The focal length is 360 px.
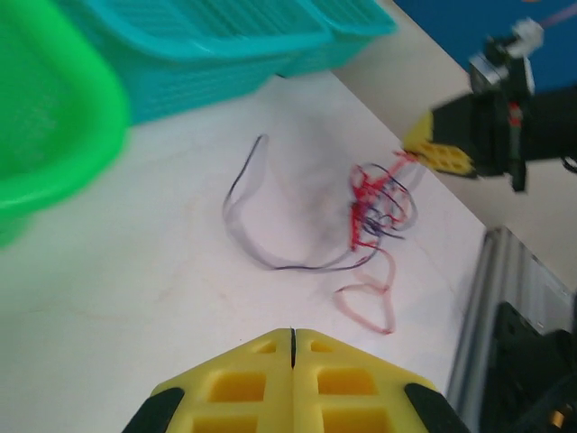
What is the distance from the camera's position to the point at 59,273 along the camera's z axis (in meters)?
0.201

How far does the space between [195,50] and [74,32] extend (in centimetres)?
6.4

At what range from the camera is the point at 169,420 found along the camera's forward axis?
0.055 meters

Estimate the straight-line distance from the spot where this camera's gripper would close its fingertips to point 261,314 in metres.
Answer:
0.168

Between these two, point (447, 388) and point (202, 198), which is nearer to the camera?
point (202, 198)

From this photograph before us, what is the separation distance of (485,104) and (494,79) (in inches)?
1.32

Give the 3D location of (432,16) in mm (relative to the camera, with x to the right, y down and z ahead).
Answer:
(223, -310, 547)

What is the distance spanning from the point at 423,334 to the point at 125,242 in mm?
275

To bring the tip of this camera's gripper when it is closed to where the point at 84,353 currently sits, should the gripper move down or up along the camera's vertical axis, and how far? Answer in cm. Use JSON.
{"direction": "down", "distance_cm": 3.8}

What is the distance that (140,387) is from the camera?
191 mm

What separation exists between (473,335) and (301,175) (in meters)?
0.254

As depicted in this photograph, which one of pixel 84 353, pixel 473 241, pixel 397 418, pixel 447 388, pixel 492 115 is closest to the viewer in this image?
pixel 397 418

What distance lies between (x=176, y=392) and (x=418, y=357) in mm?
304

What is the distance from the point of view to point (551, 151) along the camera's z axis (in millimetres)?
265

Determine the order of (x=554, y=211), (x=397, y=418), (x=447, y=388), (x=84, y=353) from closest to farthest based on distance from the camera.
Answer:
(x=397, y=418), (x=84, y=353), (x=447, y=388), (x=554, y=211)

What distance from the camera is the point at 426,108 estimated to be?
0.601 m

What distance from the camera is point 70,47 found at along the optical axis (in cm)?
17.1

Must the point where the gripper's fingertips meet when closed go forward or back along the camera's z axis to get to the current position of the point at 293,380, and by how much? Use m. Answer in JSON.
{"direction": "back", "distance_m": 0.028}

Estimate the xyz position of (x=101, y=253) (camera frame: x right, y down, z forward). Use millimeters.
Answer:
(-117, 24, 220)

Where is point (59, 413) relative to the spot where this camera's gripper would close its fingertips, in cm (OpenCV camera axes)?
(-11.1, 5.9, 7.4)

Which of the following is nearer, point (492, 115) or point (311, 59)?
point (492, 115)

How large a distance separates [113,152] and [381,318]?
26.2 cm

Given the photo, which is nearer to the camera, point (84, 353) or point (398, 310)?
point (84, 353)

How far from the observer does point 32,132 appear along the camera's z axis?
7.71 inches

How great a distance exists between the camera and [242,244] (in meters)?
0.284

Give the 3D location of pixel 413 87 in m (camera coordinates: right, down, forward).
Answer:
(0.211, -0.219, 0.598)

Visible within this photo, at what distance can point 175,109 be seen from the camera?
0.306m
